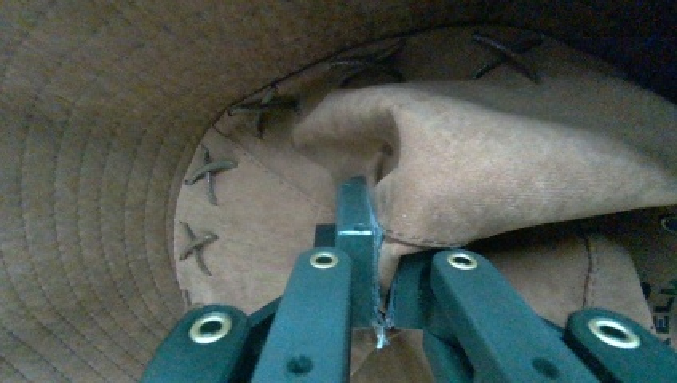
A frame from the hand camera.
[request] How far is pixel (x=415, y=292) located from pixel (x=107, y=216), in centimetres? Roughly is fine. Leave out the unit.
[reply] 17
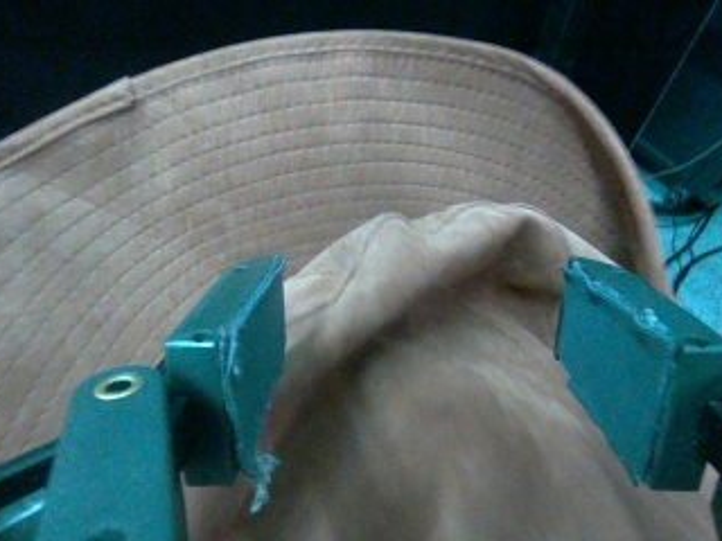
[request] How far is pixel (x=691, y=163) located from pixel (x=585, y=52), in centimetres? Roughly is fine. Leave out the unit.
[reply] 43
